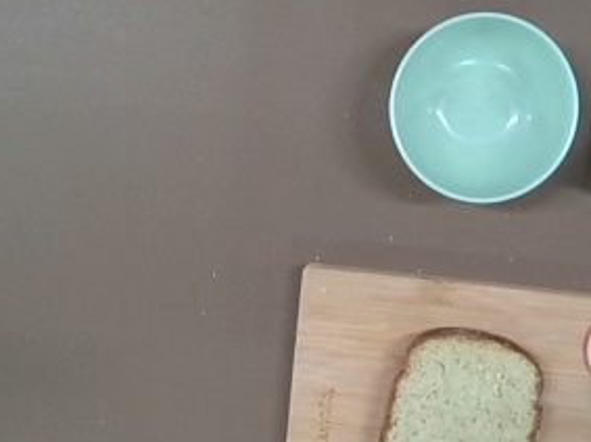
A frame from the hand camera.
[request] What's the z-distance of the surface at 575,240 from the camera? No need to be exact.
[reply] 56 cm
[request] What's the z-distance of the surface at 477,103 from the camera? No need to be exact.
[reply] 54 cm
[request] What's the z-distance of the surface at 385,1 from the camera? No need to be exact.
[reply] 55 cm
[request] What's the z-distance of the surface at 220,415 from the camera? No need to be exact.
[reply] 61 cm
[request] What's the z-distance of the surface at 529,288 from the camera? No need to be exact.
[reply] 56 cm
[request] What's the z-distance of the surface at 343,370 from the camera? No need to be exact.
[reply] 58 cm
